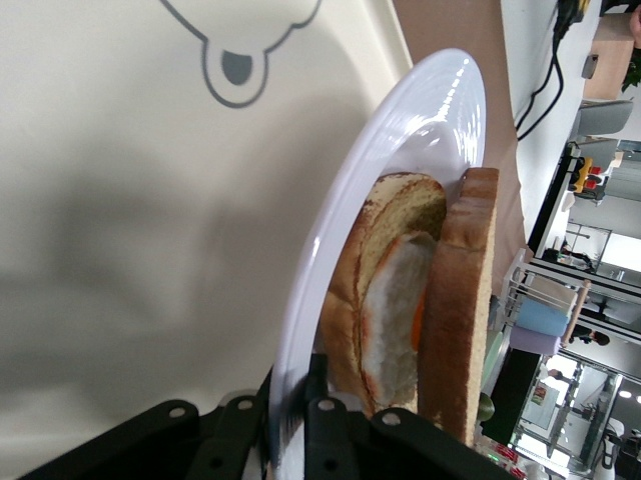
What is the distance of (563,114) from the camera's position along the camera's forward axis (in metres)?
1.031

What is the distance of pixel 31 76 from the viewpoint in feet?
0.349

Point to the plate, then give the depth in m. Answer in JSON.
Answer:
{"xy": [401, 130], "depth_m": 0.147}

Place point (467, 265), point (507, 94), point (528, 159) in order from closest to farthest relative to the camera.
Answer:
point (467, 265), point (507, 94), point (528, 159)

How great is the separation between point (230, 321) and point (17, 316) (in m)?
0.096

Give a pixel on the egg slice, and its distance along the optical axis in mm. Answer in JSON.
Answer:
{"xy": [396, 310], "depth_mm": 175}

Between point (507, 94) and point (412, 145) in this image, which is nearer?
point (412, 145)

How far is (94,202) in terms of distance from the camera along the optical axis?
12.9 cm

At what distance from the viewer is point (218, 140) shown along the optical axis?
162 millimetres

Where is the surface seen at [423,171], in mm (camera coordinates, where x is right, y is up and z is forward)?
(54, 40, 211)

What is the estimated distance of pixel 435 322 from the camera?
0.153m

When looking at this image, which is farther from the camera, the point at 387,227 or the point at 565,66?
the point at 565,66

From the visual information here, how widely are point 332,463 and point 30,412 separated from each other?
0.112m

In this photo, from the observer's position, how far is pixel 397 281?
0.572ft

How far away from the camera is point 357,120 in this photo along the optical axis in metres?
0.240

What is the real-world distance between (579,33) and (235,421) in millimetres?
1127

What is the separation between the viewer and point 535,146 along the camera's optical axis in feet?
2.707

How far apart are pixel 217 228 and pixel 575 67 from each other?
3.790 ft

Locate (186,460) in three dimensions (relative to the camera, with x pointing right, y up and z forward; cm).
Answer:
(-3.8, -6.0, 10.7)
